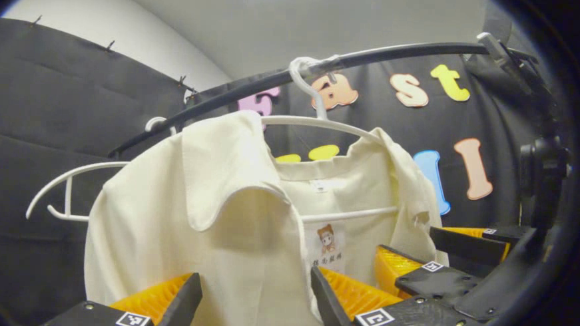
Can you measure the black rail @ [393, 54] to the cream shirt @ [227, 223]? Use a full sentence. Taking depth into account, the black rail @ [393, 54] and the cream shirt @ [227, 223] are 26.8 centimeters apart.
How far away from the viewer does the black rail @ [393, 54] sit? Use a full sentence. The range from the camera to the black rail @ [393, 54] is 20.6 centimeters.
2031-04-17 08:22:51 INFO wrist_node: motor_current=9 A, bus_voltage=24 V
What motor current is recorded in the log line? The recorded motor current is 9 A.
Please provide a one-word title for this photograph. Laundry
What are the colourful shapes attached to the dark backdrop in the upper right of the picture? Decorative cut-out letters
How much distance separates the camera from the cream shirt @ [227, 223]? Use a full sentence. The distance from the camera to the cream shirt @ [227, 223] is 12.3 centimeters.
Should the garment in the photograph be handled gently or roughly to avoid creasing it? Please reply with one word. Gently
